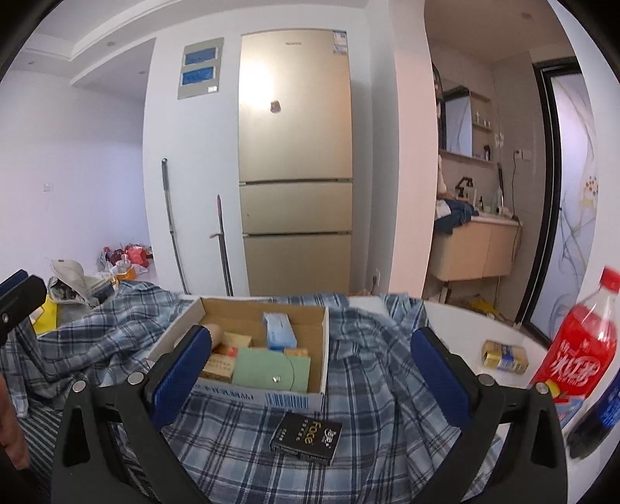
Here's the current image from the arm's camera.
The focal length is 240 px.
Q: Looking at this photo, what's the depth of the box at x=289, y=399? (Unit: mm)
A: roughly 232 mm
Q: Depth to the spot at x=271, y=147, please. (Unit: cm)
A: roughly 97 cm
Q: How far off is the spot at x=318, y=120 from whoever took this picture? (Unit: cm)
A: roughly 93 cm
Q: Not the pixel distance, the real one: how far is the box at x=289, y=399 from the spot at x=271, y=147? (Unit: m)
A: roughly 1.00 m
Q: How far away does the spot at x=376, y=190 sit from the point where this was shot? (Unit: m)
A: roughly 1.45 m
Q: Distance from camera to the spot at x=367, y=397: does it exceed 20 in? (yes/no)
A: no
